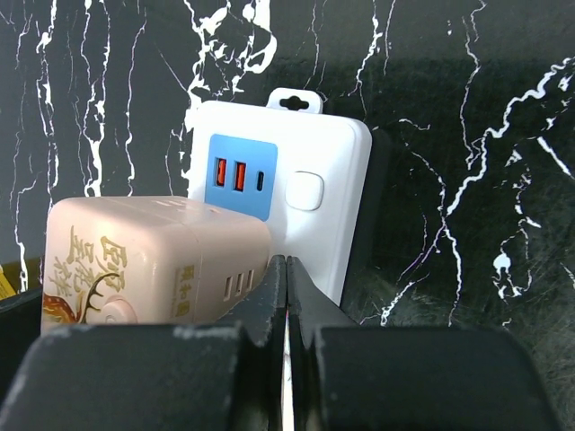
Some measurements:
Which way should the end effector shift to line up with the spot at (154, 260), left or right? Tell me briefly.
Left, no doubt.
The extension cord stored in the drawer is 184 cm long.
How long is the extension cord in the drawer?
The extension cord in the drawer is 184 cm long.
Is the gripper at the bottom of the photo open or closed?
Closed, or nearly so.
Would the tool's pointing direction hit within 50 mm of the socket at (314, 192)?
yes
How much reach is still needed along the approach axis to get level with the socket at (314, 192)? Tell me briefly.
17 mm more.
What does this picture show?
A black gripper is above a white power strip with a blue USB panel and a pinkish box-shaped item with gold writing, on a dark surface with white marble-like veins.
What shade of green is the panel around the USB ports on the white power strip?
It's blue, not green.
